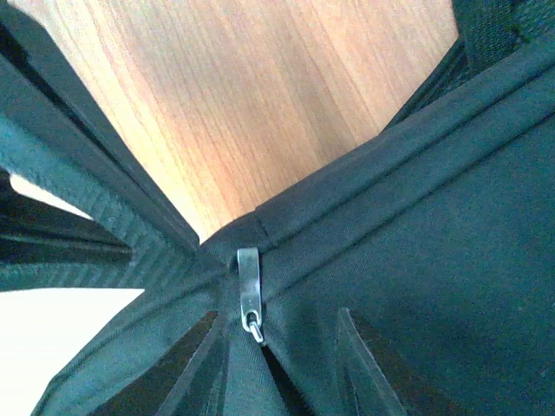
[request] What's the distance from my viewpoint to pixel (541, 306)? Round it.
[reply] The camera is 11 cm from pixel (541, 306).
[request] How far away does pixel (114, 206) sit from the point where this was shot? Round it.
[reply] About 8 cm from the camera.
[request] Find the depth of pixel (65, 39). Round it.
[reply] It's about 24 cm away.
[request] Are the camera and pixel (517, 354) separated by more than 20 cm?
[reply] no
